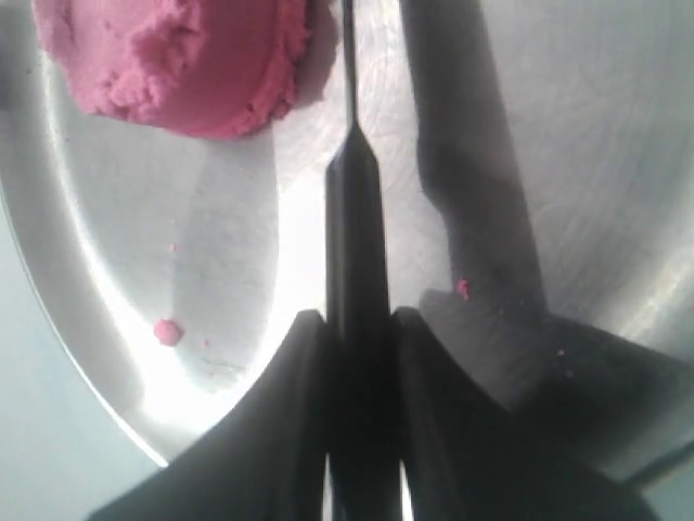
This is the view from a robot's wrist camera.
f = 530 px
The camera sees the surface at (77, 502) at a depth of 21.9 cm.
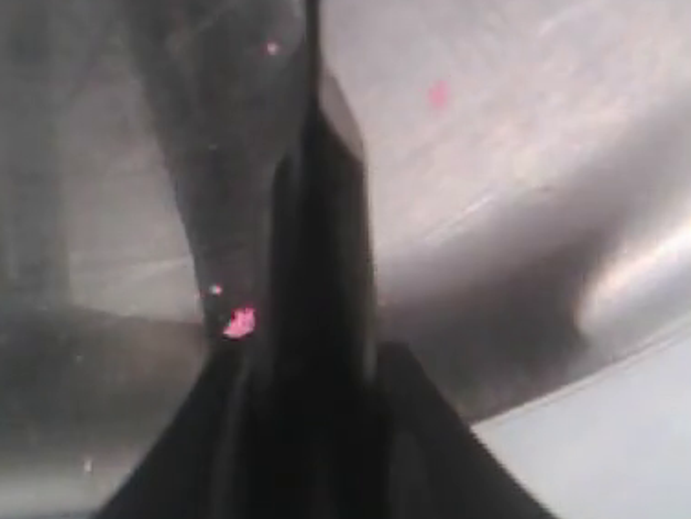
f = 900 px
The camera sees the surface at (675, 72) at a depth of 11.4 cm.
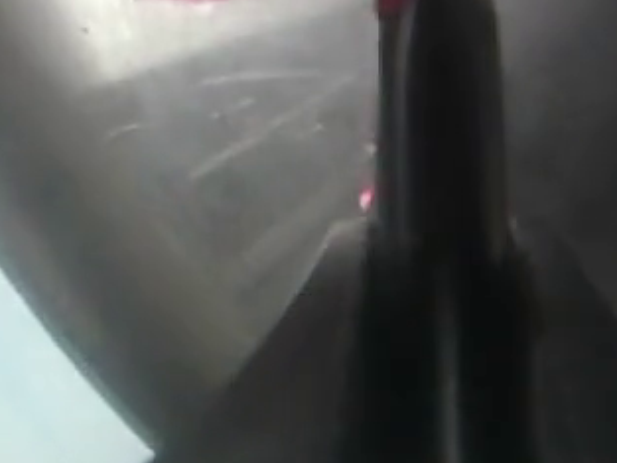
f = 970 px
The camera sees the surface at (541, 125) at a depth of 11.8 cm.
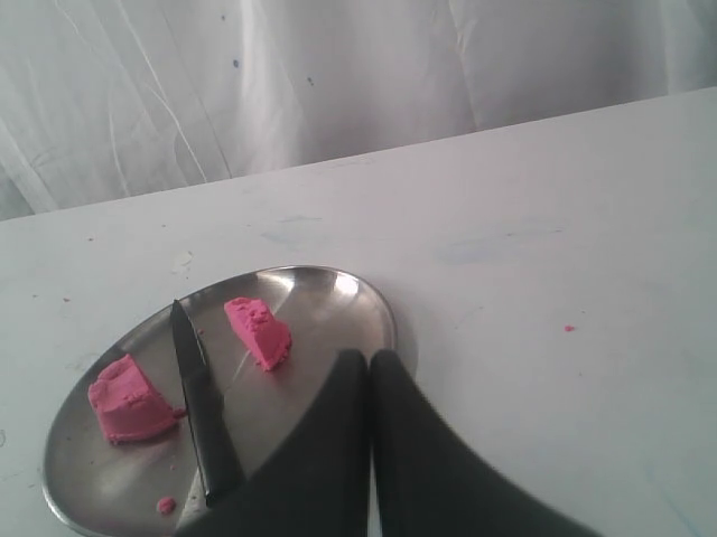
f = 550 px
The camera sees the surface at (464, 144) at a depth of 70.2 cm.
